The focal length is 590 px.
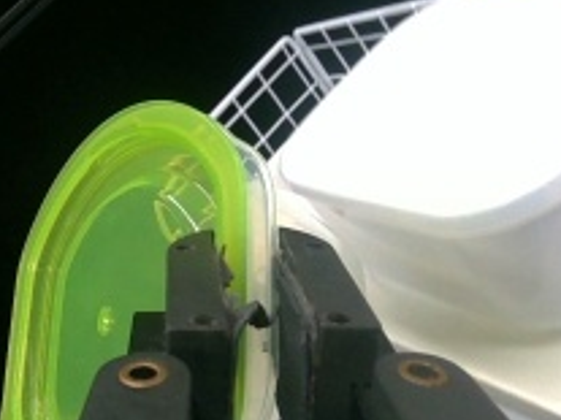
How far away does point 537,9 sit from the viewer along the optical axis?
22.1 cm

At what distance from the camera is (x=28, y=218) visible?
109.3 cm

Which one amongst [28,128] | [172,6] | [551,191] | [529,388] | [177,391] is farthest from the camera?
[172,6]

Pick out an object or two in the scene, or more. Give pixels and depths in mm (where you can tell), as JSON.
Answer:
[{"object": "green container", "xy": [96, 294]}, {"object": "white lidded box", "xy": [540, 153], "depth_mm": 166}]

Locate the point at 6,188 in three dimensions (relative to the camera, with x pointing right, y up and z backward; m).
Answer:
(-0.522, 0.043, -1.063)

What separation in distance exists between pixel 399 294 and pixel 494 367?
54 mm

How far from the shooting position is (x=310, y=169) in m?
0.229

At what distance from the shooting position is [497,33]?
0.739ft

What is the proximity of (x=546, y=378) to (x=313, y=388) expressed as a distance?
0.437 ft

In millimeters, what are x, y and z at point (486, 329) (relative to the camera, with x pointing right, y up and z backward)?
(70, -41, -213)

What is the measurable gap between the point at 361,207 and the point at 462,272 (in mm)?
37

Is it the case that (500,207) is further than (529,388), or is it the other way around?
(529,388)

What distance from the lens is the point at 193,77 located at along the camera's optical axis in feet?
4.042

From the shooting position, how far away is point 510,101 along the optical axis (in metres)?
0.192

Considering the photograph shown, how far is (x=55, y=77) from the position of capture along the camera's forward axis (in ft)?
3.548

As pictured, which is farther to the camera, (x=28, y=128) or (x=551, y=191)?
(x=28, y=128)

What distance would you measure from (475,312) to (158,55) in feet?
3.531

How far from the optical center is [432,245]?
0.636 feet
